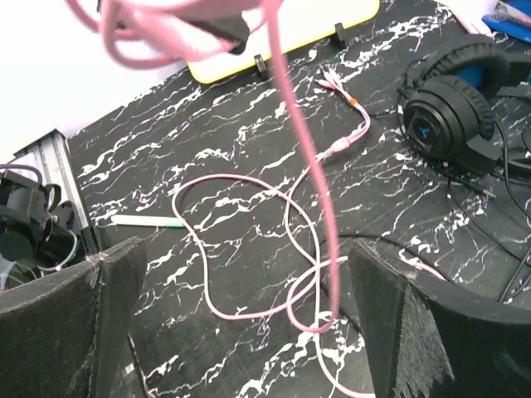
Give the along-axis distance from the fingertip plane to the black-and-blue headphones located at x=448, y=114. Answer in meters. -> Something like 0.24 m.
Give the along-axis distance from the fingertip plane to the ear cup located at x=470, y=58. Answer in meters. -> Something like 0.31 m.
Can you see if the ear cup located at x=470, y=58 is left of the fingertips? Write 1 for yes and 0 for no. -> 0
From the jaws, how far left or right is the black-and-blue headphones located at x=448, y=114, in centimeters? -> Roughly 21 cm right for the black-and-blue headphones located at x=448, y=114.
